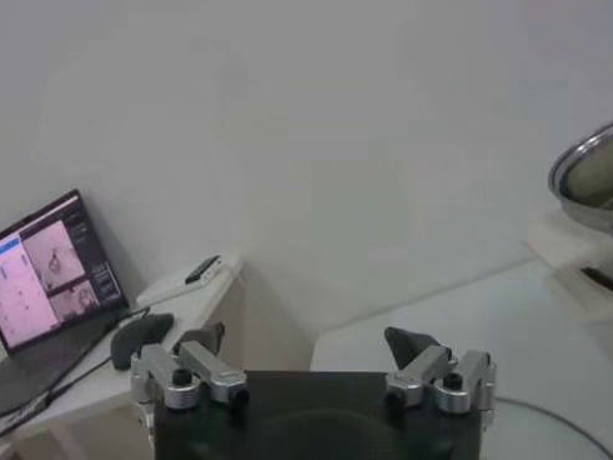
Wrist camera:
Q1. What distance is pixel [543, 34] from the camera at (cm)? Roughly is fine.
A1. 57 centimeters

Q2. Find the distance between pixel [568, 375] and the camera. Give it in cm. Roughly is fine.
A2. 46 centimeters

Q3. Pick the nearer of the laptop at [45, 275] and pixel [529, 344].
A3. pixel [529, 344]

Q4. depth from camera for pixel [360, 104]
Give it in cm. Roughly is fine.
A4. 64 centimeters

Q5. depth of pixel [383, 280]
Give it in cm. Roughly is fine.
A5. 73 centimeters

Q6. What depth would a depth sensor at the camera report for pixel [261, 210] (cm)? Roughly is fine.
A6. 73 centimeters

Q7. Please tell me the depth of pixel [316, 154] as seen from the camera. Give it in cm. Roughly is fine.
A7. 68 centimeters

